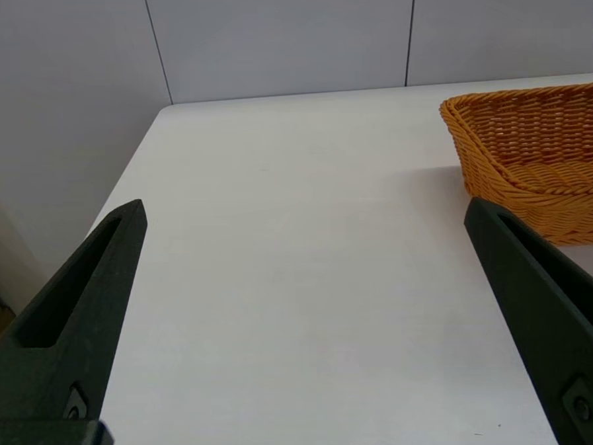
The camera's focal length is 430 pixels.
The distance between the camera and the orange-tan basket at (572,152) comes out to 493 mm.
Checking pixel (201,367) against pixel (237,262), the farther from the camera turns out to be pixel (237,262).
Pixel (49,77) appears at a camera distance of 678 mm.
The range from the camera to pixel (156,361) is 334 mm.
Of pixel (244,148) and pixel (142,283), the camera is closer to pixel (142,283).
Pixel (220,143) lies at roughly 596 mm from the camera.
